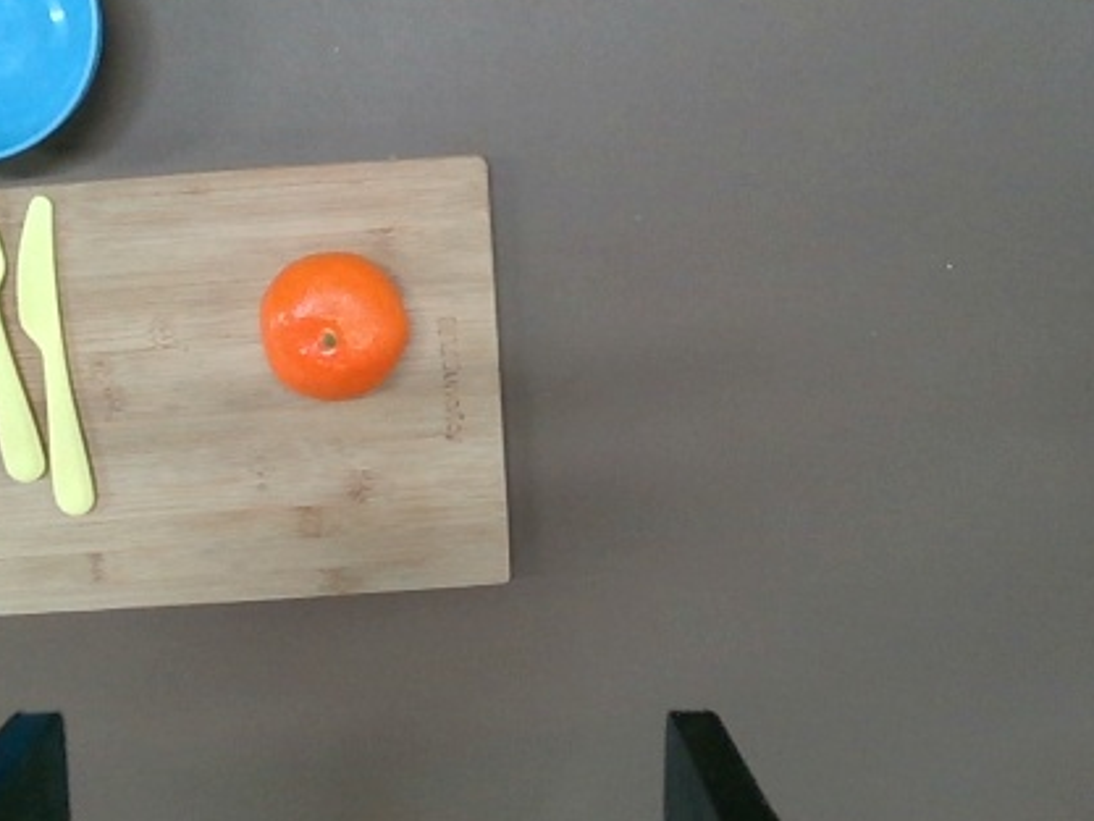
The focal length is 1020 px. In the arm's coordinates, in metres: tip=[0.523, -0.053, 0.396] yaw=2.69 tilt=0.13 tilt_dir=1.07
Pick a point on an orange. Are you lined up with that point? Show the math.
Orange: at (334, 318)
Spot straight below the gripper: (417, 308)
Gap right in the image ~ -0.039 m
Gap up in the image ~ 0.005 m
Image right, in the arm's axes = (cos(yaw), sin(yaw)) = (cos(2.69), sin(2.69)) = (-0.900, 0.436)
Image up, in the arm's axes = (-sin(yaw), cos(yaw)) = (-0.436, -0.900)
Move = gap right * image right + gap up * image up = -0.039 * (-0.900, 0.436) + 0.005 * (-0.436, -0.900) = (0.033, -0.022) m
Goal = tip + move = (0.523, -0.053) + (0.033, -0.022) = (0.556, -0.075) m
Length of the move = sqrt(0.033**2 + (-0.022)**2) = 0.040 m
Lined up (within 0.02 m)? 0.040 >= 0.02, so no
